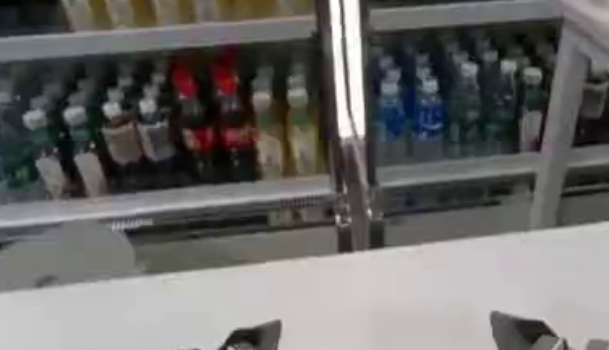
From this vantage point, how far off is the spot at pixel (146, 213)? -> 1123 mm
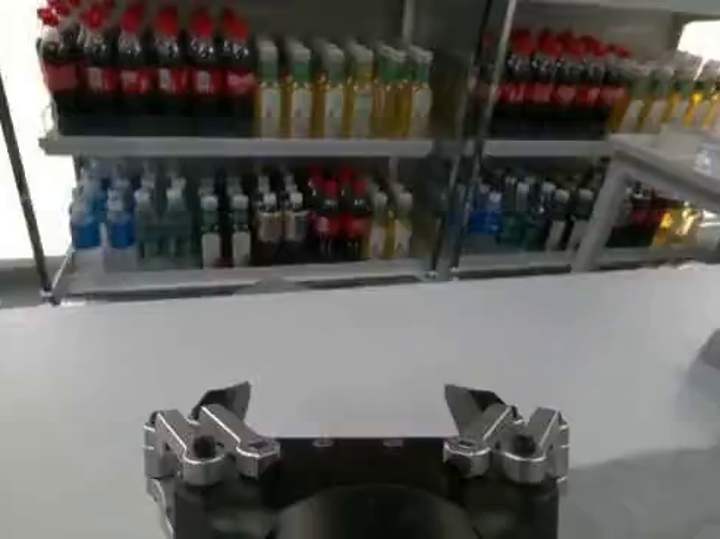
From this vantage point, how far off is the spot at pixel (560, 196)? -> 1414 mm
